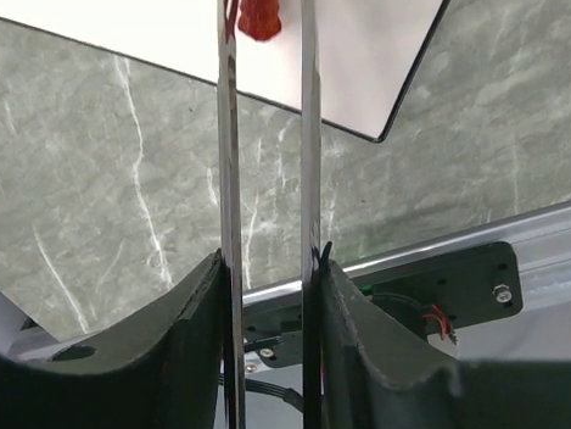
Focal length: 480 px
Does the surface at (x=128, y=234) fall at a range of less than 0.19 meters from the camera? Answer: no
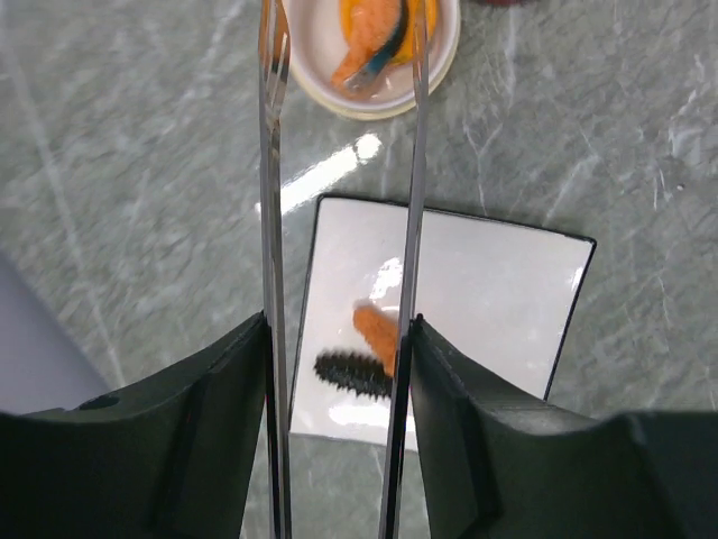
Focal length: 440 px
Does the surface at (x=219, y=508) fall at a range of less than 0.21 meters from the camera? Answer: yes
